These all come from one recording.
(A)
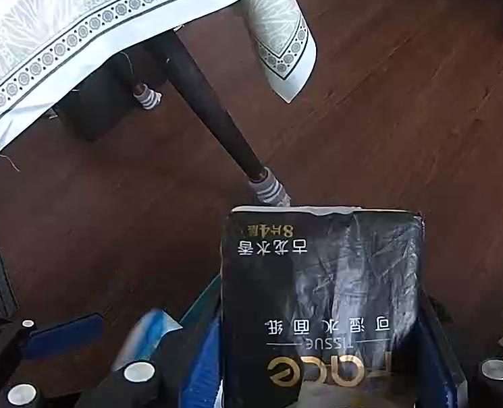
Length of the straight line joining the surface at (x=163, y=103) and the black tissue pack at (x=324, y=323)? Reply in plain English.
The surface at (x=163, y=103) and the black tissue pack at (x=324, y=323) are 1.053 meters apart.
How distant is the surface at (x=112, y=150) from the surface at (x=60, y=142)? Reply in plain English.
Measured in 3D, the distance from the surface at (x=60, y=142) to the surface at (x=112, y=150) is 0.240 meters.
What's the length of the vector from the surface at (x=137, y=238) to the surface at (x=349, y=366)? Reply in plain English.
The distance of the surface at (x=137, y=238) from the surface at (x=349, y=366) is about 0.765 meters.
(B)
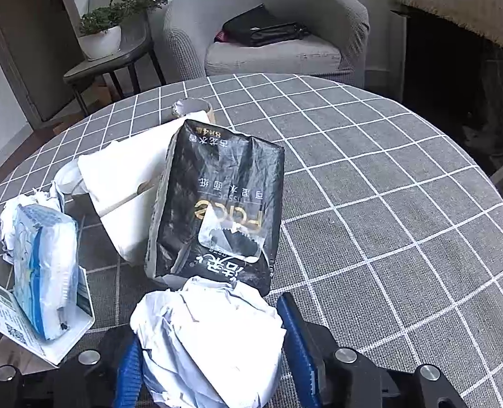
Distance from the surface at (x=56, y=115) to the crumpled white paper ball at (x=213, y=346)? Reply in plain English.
The distance of the crumpled white paper ball at (x=213, y=346) from the surface at (x=56, y=115) is about 2.650 meters.
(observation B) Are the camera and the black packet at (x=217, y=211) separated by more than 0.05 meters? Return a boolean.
true
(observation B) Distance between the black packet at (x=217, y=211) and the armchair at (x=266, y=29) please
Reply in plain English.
distance from the black packet at (x=217, y=211) to the armchair at (x=266, y=29) is roughly 1.136 meters
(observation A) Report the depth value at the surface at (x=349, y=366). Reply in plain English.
Judging by eye, the surface at (x=349, y=366) is 0.093 meters from the camera.
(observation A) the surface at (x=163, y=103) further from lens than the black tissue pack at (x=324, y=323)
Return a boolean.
true
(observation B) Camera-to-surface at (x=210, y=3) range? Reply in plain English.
The surface at (x=210, y=3) has a depth from the camera of 1.114 meters.
